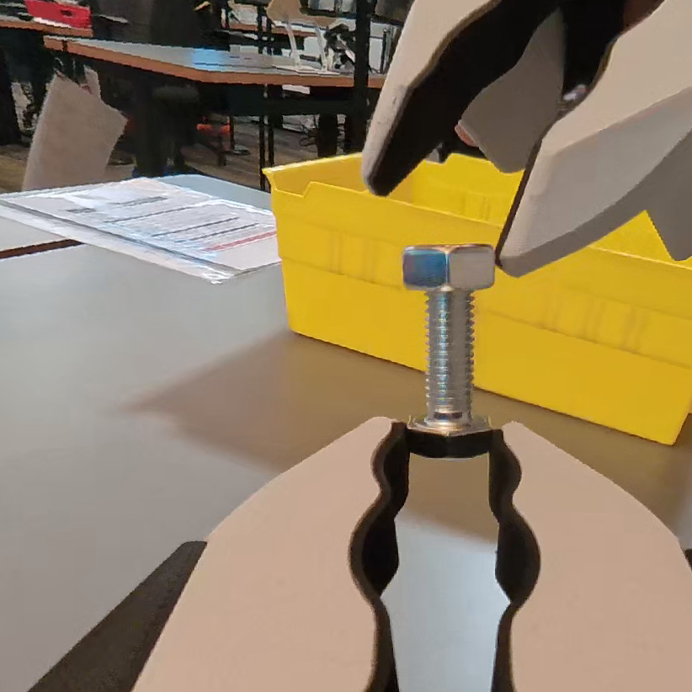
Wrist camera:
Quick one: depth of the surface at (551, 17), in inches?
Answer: 6.8
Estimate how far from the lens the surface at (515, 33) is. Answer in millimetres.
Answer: 157
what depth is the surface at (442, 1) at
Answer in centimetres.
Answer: 15.7
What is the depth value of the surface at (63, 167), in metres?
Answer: 2.762
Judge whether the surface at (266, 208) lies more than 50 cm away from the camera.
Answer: Yes
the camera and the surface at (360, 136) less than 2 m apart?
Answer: Yes
